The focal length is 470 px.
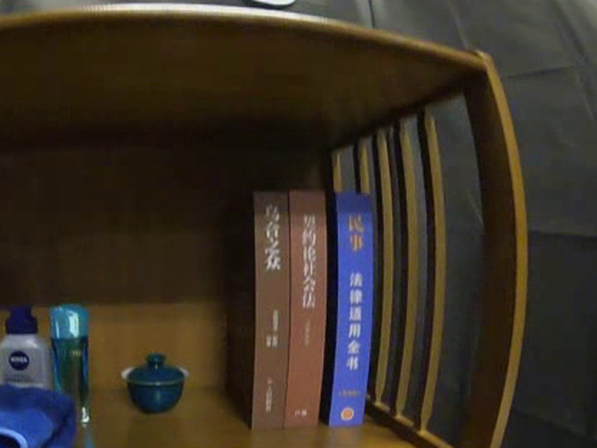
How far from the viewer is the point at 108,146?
0.571 m

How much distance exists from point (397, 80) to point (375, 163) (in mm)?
164

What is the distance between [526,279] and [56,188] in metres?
0.533

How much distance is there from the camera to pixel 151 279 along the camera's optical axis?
0.563m

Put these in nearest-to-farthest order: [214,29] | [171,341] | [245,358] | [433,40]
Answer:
[214,29] < [245,358] < [171,341] < [433,40]

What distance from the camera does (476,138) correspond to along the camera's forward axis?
36.9 cm

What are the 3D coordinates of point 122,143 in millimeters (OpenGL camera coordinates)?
(-215, 125, -568)

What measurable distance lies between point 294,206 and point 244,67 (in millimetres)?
166

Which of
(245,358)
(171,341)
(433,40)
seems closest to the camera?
(245,358)

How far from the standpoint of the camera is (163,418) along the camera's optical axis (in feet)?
1.401

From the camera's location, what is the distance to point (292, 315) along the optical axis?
45.0cm

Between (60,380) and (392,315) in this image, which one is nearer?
(60,380)

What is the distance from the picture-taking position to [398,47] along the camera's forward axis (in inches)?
13.02

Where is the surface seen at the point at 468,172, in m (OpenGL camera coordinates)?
(0.383, 0.147, -0.992)

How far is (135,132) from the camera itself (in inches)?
20.82

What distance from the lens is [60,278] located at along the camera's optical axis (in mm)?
528

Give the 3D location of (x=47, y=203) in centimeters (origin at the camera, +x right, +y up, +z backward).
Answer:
(-31.1, 4.1, -53.7)

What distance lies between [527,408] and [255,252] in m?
0.690

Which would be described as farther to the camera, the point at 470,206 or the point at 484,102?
the point at 470,206

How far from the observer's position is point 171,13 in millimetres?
274

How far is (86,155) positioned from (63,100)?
0.182 metres

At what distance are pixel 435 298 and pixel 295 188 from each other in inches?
11.53

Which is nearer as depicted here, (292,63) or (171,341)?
(292,63)
